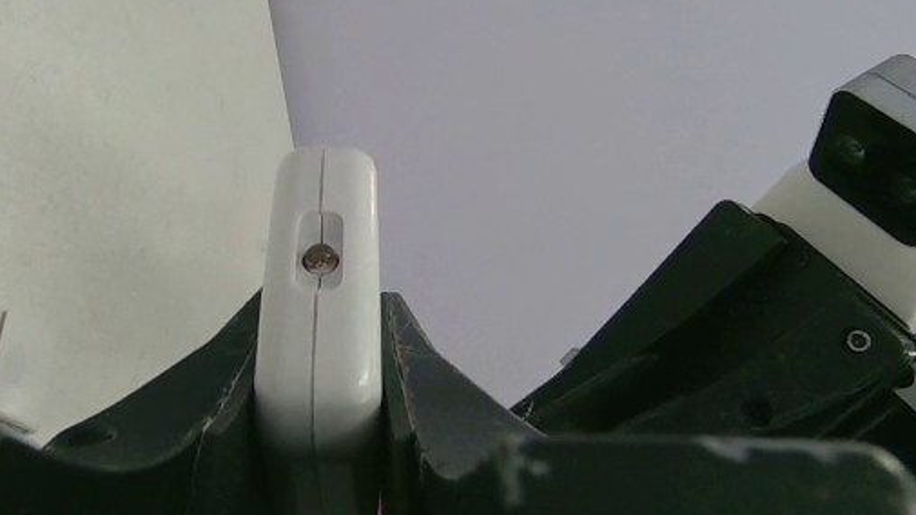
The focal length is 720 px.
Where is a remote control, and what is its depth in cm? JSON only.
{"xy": [320, 194], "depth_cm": 10.8}
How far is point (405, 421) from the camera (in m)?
0.079
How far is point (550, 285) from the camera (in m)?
0.839
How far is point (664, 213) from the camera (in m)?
0.826
